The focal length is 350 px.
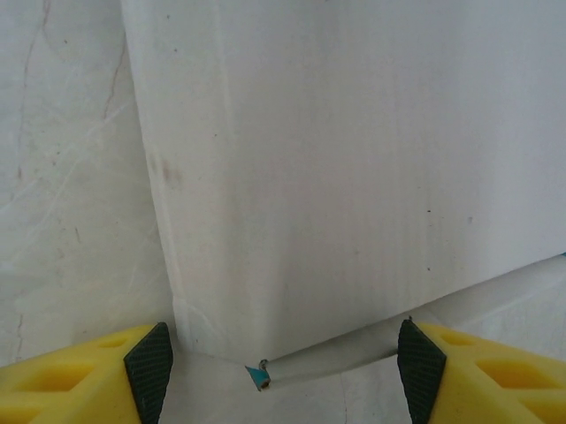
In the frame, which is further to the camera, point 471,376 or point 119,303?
point 119,303

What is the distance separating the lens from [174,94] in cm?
8.6

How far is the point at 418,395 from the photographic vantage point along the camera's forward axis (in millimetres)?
81

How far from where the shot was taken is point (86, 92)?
0.280 feet

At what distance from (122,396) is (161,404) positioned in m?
0.024

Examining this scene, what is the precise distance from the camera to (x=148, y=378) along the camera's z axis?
79 mm

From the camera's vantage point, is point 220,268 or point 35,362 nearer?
point 35,362

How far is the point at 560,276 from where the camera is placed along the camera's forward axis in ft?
0.590

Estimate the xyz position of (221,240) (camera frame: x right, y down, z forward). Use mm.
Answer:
(-15, 7, 91)

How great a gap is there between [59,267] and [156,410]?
0.043 m

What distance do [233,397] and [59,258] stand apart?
0.217 feet

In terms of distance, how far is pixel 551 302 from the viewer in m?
0.179

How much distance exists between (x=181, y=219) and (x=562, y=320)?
0.680 feet

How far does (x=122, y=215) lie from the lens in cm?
9.1

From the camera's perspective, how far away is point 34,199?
0.271ft

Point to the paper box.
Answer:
(354, 177)

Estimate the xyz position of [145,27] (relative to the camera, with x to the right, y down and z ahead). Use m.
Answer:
(-0.032, -0.045, 0.083)
